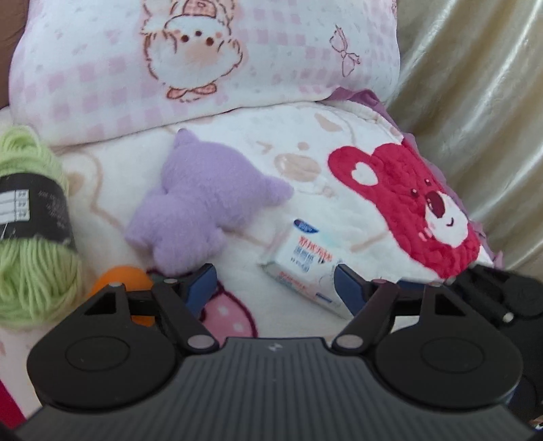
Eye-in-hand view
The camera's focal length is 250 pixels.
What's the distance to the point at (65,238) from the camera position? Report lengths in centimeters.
Roughly 9.9 centimeters
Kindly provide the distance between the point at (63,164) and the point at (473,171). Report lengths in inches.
Roughly 28.3 inches
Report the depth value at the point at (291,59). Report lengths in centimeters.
Roughly 25.8 centimeters
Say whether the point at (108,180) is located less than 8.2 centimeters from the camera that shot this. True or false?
False
